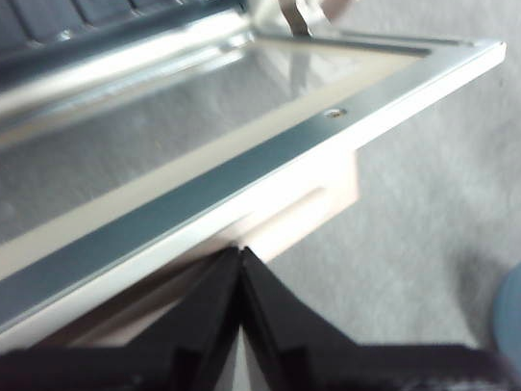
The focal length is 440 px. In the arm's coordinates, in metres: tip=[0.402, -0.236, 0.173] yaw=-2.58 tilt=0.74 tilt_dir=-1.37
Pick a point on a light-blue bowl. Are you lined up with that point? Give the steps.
Light-blue bowl: pixel (514, 321)
Where the gripper would land if lowered straight down: (162, 302)
Gap right in the picture ≈ 0.260 m
Gap up in the picture ≈ -0.013 m
Picture right, in the arm's axes = (cos(yaw), sin(yaw)) = (cos(-2.58), sin(-2.58)) = (-0.846, -0.533)
Picture up, in the arm's axes = (-sin(yaw), cos(yaw)) = (0.533, -0.846)
Move = gap right · picture right + gap up · picture up = 0.260 · (-0.846, -0.533) + (-0.013) · (0.533, -0.846) = (-0.227, -0.128) m
Goal = tip + move = (0.402, -0.236) + (-0.227, -0.128) = (0.175, -0.364) m
Length of the move = √((-0.227)² + (-0.128)²) = 0.261 m
Lined up (within 0.02 m)? 0.261 ≥ 0.02, so no
